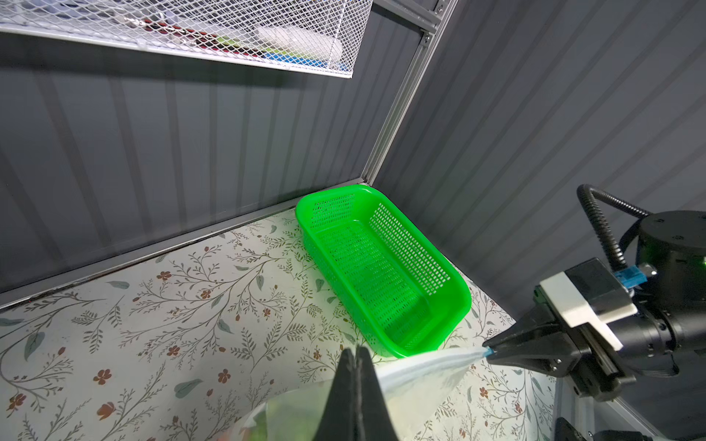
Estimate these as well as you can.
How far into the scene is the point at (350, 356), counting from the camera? Depth: 8.6 cm.
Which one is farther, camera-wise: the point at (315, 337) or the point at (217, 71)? The farther one is the point at (315, 337).
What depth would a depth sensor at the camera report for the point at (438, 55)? Maybe 65.3 cm.
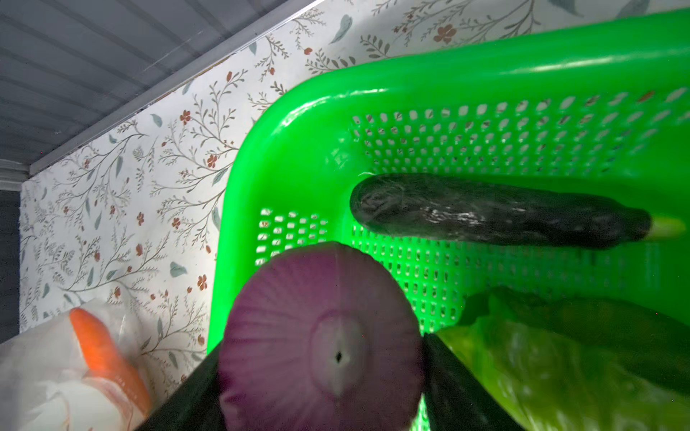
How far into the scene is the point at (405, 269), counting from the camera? Depth: 18.7 cm.
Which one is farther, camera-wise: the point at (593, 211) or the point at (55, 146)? The farther one is the point at (55, 146).
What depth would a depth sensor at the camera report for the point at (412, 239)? Maybe 18.7 cm.
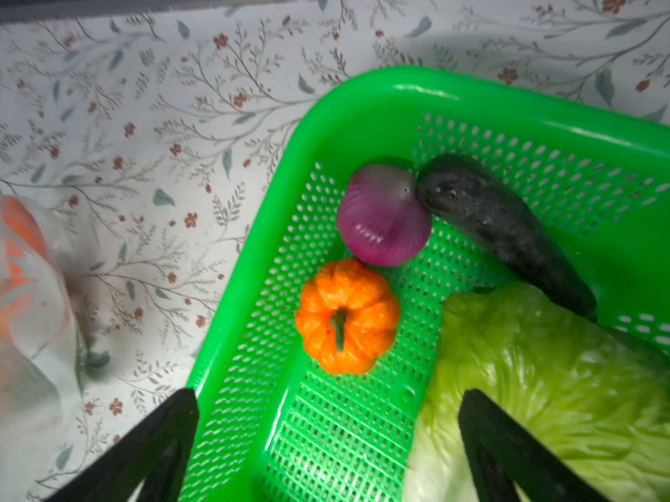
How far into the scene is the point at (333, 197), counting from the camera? Depth: 21.5 cm.
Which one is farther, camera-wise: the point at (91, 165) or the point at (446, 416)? The farther one is the point at (91, 165).
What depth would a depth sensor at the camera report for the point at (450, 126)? Maybe 17.4 cm.
